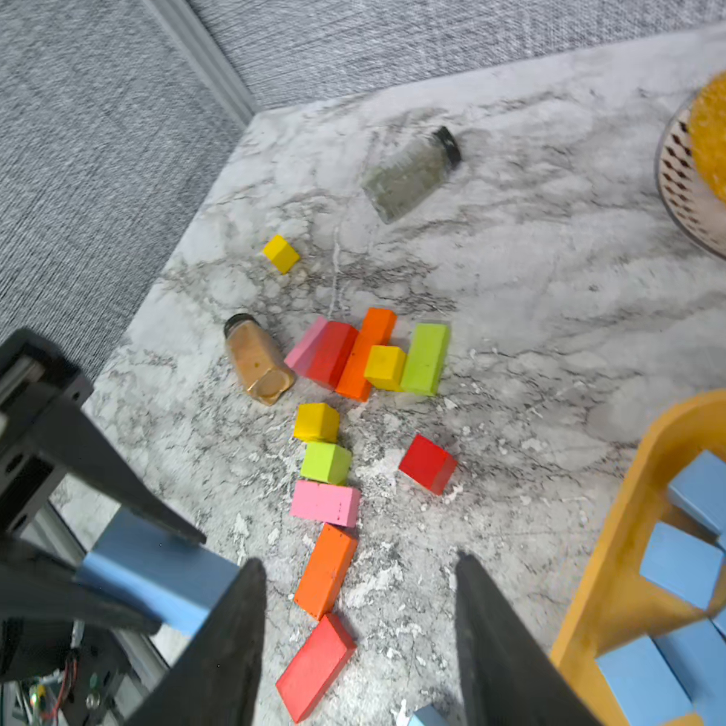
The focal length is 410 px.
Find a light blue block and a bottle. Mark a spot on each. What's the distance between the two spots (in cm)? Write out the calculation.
Light blue block: pixel (679, 563), depth ≈ 21.4 cm
Bottle: pixel (397, 185), depth ≈ 45.4 cm
Difference across the image ≈ 30.6 cm
Depth difference = 45.4 − 21.4 = 24.0 cm
Distance = √(difference across the image² + depth difference²) = √(30.6² + 24.0²) = 38.9 cm
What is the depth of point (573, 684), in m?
0.222
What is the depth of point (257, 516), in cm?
40.0
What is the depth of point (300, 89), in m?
0.732
